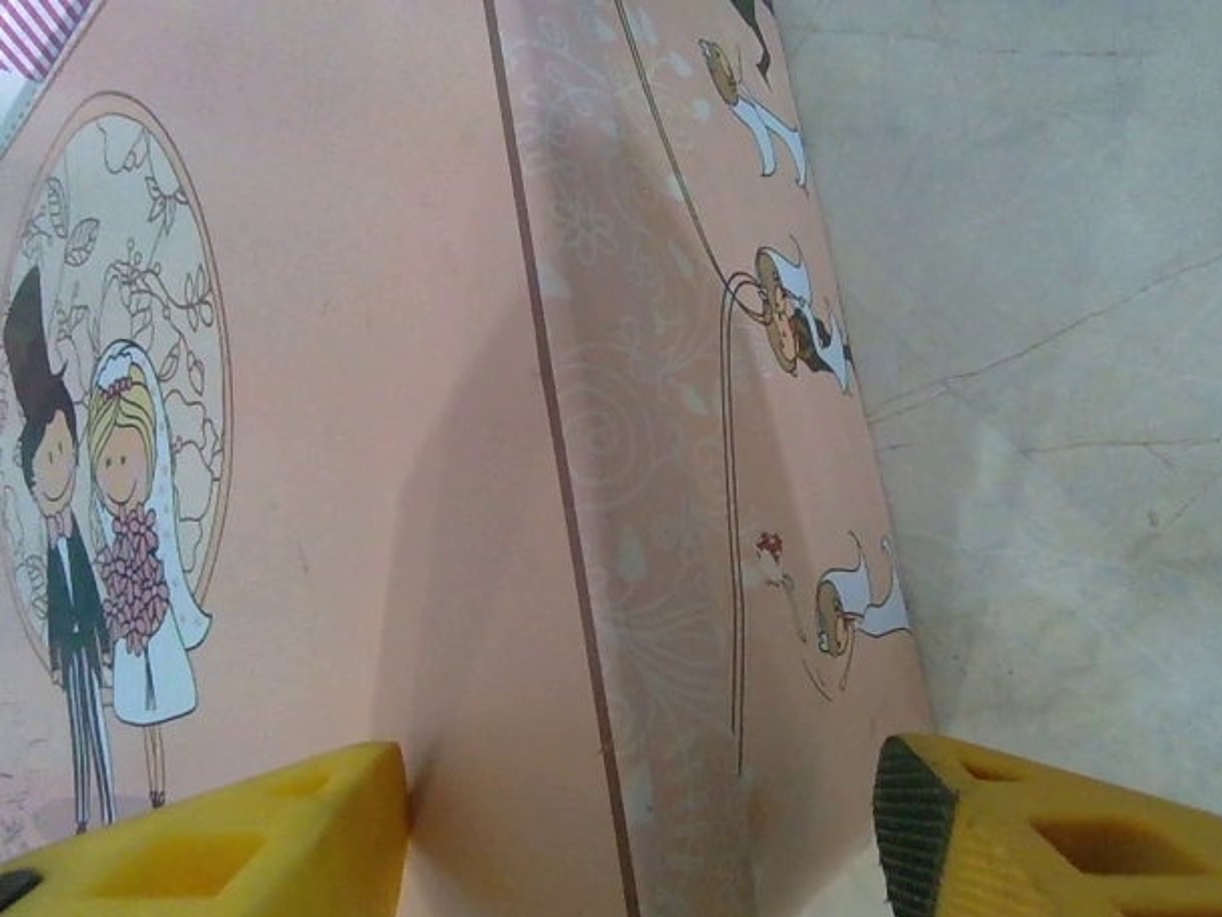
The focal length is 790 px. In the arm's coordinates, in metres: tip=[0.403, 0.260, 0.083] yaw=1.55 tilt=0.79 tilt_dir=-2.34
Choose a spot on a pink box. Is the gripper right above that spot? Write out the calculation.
Pink box: at (340, 402)
Spot straight below the gripper: (645, 781)
Gap right in the picture: about -0.034 m
Gap up in the picture: about 0.046 m
Picture right, in the arm's axes = (cos(yaw), sin(yaw)) = (cos(1.55), sin(1.55)) = (0.021, 1.000)
Picture up, in the arm's axes = (-sin(yaw), cos(yaw)) = (-1.000, 0.021)
Move = gap right * picture right + gap up * picture up = -0.034 * (0.021, 1.000) + 0.046 * (-1.000, 0.021) = (-0.047, -0.033) m
Goal = tip + move = (0.403, 0.260) + (-0.047, -0.033) = (0.356, 0.227) m
Length of the move = sqrt((-0.047)^2 + (-0.033)^2) = 0.057 m
Lined up (within 0.02 m)? 0.057 >= 0.02, so no
